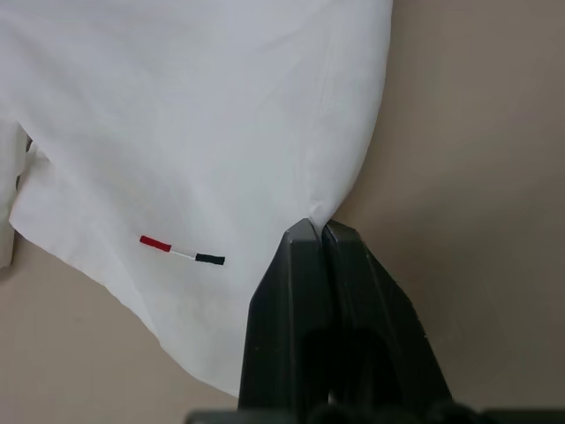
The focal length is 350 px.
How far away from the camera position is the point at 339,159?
0.310ft

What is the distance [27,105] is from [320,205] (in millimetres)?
175

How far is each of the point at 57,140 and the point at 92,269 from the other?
0.07m

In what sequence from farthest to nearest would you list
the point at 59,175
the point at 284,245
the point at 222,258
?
the point at 59,175
the point at 222,258
the point at 284,245

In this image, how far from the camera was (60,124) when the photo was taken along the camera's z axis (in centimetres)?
17.3

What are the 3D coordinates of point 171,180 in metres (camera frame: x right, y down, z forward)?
(-0.047, -0.014, 0.148)

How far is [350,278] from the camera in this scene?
0.07 m

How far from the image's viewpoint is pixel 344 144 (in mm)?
95

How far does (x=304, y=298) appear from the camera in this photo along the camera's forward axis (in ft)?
0.21

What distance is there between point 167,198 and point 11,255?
0.12 metres

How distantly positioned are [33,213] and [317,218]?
173mm

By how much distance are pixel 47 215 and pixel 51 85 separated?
0.225 ft

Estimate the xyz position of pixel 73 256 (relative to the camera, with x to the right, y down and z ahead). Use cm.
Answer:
(-10.4, 2.2, 17.2)

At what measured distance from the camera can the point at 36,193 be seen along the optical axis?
186 mm

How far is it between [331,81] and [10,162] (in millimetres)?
184

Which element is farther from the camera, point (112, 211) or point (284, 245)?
point (112, 211)

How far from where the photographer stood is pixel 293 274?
68mm

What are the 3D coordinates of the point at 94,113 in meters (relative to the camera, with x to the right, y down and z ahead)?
(-0.093, -0.050, 0.171)

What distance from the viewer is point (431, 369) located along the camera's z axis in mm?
59

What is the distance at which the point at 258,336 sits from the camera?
61 mm

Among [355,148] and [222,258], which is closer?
[355,148]

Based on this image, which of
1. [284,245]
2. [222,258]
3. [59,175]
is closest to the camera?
[284,245]

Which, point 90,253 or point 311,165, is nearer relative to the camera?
point 311,165
